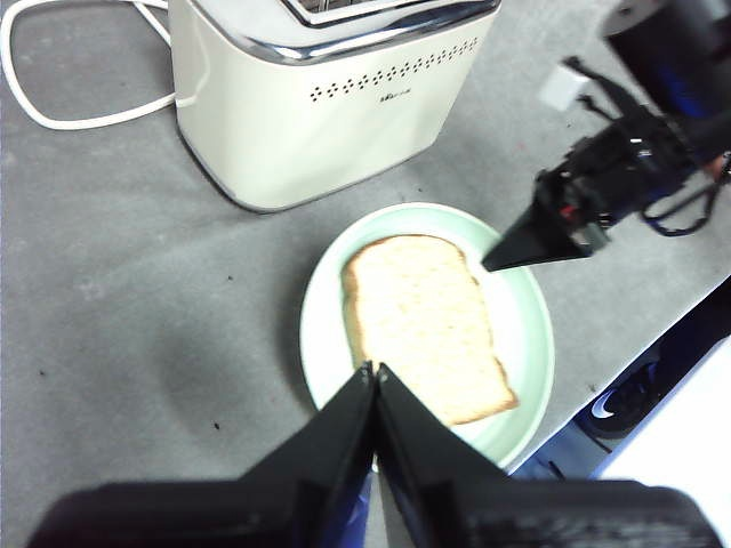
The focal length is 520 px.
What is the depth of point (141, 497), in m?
0.06
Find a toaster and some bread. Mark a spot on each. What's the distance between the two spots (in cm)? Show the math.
Toaster: at (321, 103), depth ~ 36.8 cm
Bread: at (423, 321), depth ~ 40.4 cm
Offset in the image plane ~ 17.5 cm
Depth offset = 40.4 - 36.8 = 3.6 cm
Total distance = sqrt(offset in the image plane**2 + depth offset**2) = sqrt(17.5**2 + 3.6**2) = 17.9 cm
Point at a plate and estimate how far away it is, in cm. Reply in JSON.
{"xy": [318, 344], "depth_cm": 38.7}
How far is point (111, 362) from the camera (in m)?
0.38
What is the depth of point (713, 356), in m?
0.52
